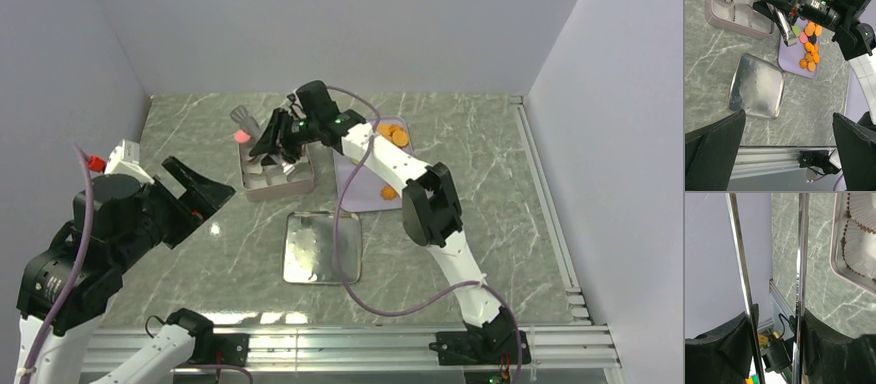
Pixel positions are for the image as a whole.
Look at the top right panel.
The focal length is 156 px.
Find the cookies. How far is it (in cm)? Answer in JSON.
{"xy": [808, 43], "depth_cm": 65.3}
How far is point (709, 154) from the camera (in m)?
0.088
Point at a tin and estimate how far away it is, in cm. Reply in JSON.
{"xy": [731, 26], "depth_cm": 41.6}
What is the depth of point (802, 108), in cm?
66.1
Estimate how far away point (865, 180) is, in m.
0.082
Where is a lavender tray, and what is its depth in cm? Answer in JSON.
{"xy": [789, 59], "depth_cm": 59.8}
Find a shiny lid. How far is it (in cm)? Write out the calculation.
Pixel: (757, 87)
Edges: (751, 116), (763, 60)
Size in pixels = √((763 − 751)² + (116 − 60)²) = 57 px
Physical size ≈ 19.2 cm
Depth = focal length × physical size ÷ size in pixels = 156 × 19.2 ÷ 57 = 52.5 cm
